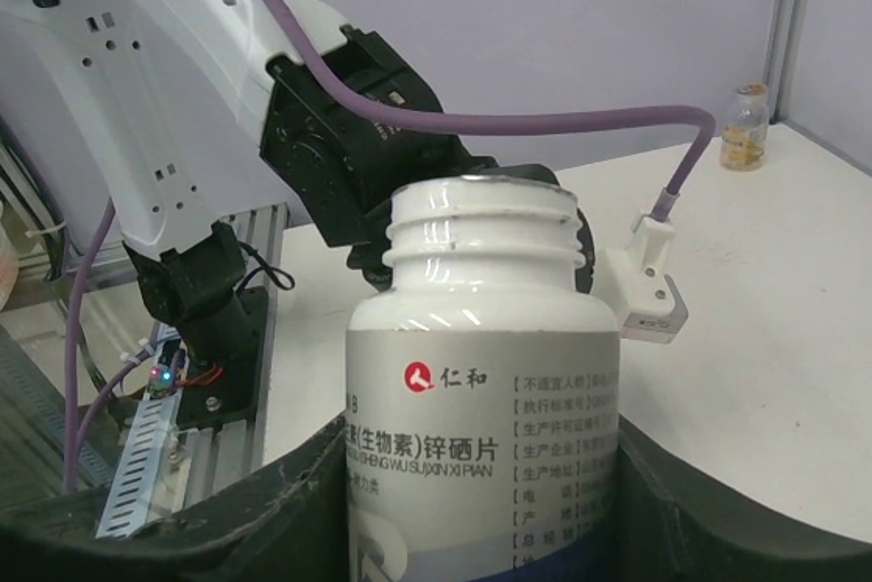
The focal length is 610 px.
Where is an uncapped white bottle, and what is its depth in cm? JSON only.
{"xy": [484, 478], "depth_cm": 9.1}
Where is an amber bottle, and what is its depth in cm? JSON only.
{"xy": [746, 127], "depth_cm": 73.2}
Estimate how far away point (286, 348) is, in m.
0.597
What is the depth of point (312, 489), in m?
0.093
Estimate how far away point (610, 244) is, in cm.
66.7
